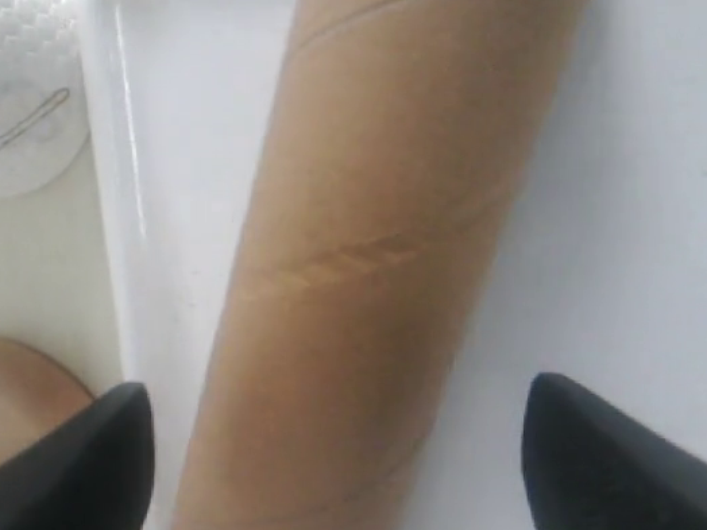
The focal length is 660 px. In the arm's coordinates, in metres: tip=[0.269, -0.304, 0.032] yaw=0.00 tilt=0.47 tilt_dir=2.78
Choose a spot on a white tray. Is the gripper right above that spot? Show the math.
White tray: at (638, 227)
Where the gripper would land: (348, 455)
Error right in the image ≈ 0.043 m
Error up in the image ≈ 0.038 m
Image right, in the arm's axes = (cos(yaw), sin(yaw)) = (cos(0.00), sin(0.00)) = (1.000, 0.000)
Image up, in the arm's axes = (-sin(yaw), cos(yaw)) = (0.000, 1.000)
Move = error right × image right + error up × image up = 0.043 × (1.000, 0.000) + 0.038 × (0.000, 1.000) = (0.043, 0.038) m
Goal = tip + move = (0.269, -0.304) + (0.043, 0.038) = (0.312, -0.266) m
Length of the move = √(0.043² + 0.038²) = 0.057 m
Lined up (within 0.02 m)? 0.057 ≥ 0.02, so no
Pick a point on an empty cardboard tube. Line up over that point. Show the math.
Empty cardboard tube: at (367, 296)
Where the gripper would land: (348, 455)
Error right in the image ≈ 0.004 m
Error up in the image ≈ 0.030 m
Image right, in the arm's axes = (cos(yaw), sin(yaw)) = (cos(0.00), sin(0.00)) = (1.000, 0.000)
Image up, in the arm's axes = (-sin(yaw), cos(yaw)) = (0.000, 1.000)
Move = error right × image right + error up × image up = 0.004 × (1.000, 0.000) + 0.030 × (0.000, 1.000) = (0.004, 0.030) m
Goal = tip + move = (0.269, -0.304) + (0.004, 0.030) = (0.273, -0.274) m
Length of the move = √(0.004² + 0.030²) = 0.030 m
Already lined up (within 0.02 m)? 0.030 ≥ 0.02, so no
